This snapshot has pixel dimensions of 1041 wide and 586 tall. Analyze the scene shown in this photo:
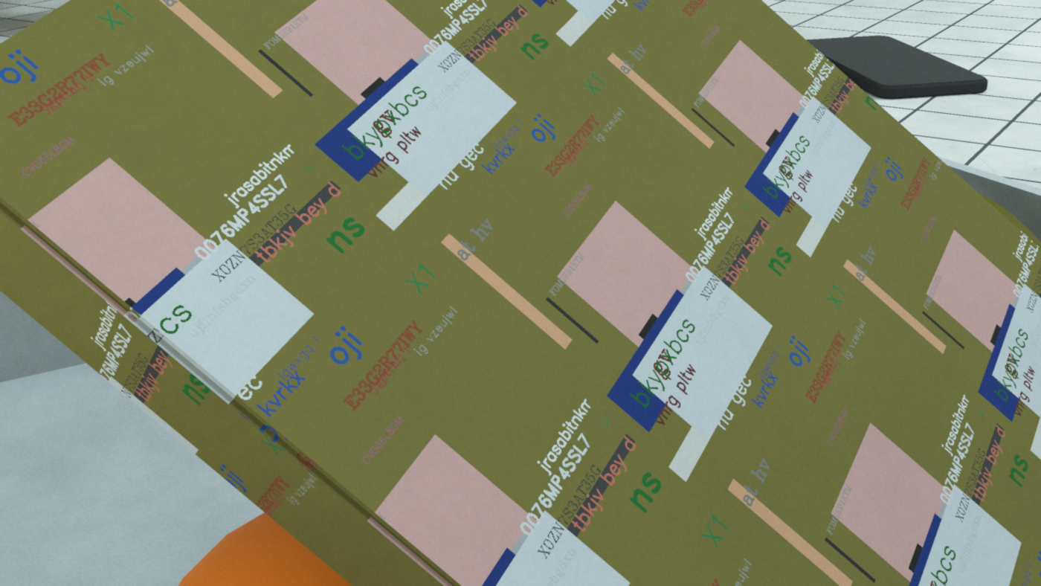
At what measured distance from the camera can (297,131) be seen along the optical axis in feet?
0.538

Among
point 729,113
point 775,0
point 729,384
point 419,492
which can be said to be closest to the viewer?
point 419,492

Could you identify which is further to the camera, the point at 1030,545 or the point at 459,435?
the point at 1030,545

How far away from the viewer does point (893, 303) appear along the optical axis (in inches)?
8.06

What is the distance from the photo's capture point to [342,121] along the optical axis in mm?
169

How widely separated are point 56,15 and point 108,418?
0.751 feet

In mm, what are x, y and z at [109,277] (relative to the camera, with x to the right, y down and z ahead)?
(-49, -2, 141)

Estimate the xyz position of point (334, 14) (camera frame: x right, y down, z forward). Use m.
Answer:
(-0.028, -0.042, 0.177)

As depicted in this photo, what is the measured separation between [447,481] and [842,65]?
26.21 inches

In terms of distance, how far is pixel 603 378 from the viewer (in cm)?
16.8

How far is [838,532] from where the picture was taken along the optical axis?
0.175m

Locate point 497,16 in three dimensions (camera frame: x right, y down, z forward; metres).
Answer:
(-0.004, -0.045, 0.193)

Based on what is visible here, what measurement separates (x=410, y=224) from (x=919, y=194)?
0.108 metres

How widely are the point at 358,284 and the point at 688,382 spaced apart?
0.052m

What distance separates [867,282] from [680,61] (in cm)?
5.0

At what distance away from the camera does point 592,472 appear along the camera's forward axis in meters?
0.160

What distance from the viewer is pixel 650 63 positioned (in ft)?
0.674

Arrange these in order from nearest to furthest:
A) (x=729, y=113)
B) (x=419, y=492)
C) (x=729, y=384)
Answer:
(x=419, y=492), (x=729, y=384), (x=729, y=113)

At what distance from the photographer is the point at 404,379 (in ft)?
0.503

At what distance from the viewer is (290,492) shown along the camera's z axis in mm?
148

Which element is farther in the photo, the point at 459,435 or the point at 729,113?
the point at 729,113

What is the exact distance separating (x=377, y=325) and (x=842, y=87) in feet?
0.384
